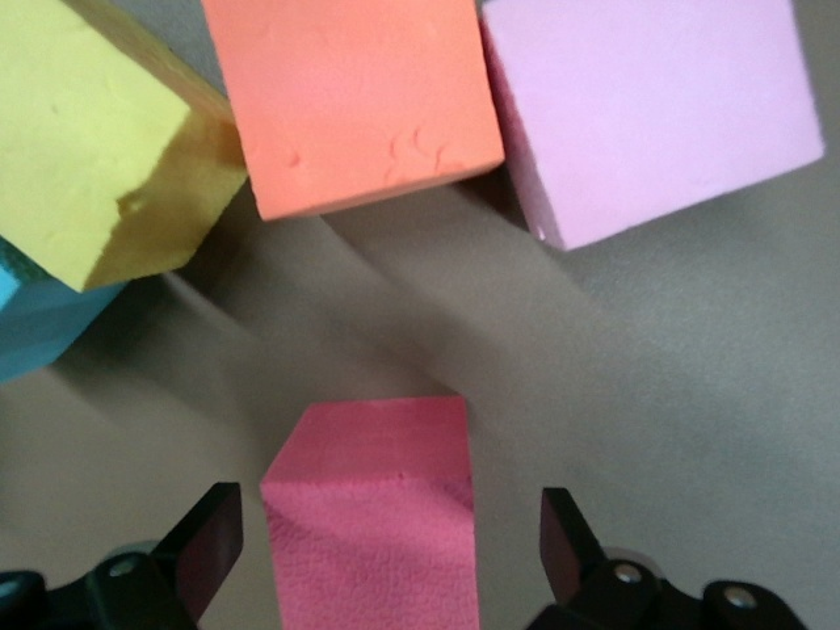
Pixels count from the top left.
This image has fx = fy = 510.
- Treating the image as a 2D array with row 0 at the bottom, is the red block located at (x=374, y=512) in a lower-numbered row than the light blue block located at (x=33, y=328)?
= yes
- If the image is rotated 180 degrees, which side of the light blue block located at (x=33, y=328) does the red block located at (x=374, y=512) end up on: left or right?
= left
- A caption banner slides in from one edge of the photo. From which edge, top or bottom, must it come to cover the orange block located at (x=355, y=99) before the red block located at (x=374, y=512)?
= top
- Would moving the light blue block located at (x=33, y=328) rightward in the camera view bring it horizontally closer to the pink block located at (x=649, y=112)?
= yes
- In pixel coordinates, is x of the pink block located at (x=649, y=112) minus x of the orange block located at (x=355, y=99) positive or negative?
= positive
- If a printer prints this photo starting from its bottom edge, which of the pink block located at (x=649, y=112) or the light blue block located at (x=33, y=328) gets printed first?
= the light blue block
